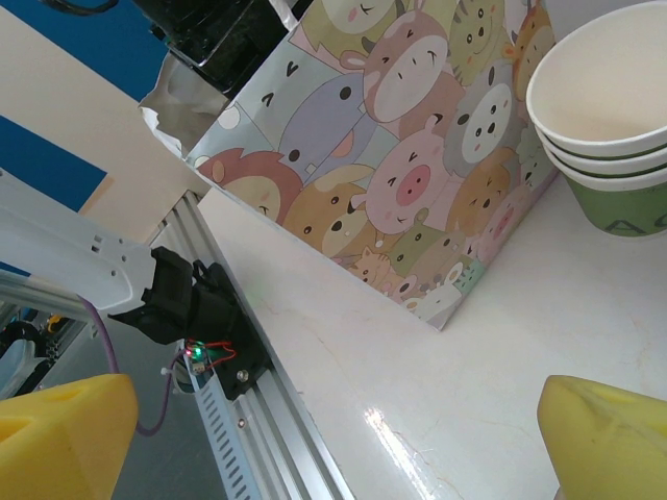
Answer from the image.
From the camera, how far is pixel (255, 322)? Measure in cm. approximately 50.3 centimeters
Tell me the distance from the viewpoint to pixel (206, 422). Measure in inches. approximately 19.0 inches
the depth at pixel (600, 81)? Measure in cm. approximately 24.2 centimeters
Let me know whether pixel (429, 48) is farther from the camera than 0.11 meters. yes
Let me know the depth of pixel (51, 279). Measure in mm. approximately 349 millimeters
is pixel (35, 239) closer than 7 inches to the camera no
